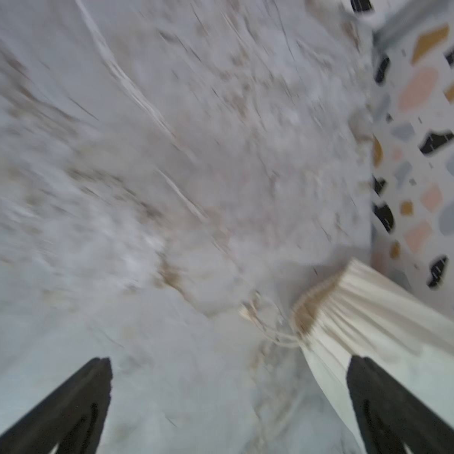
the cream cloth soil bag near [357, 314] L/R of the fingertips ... right
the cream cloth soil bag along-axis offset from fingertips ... 13.4 centimetres
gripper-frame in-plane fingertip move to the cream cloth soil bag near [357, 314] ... 12.7 centimetres to the right and 10.5 centimetres down
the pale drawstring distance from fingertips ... 21.0 centimetres
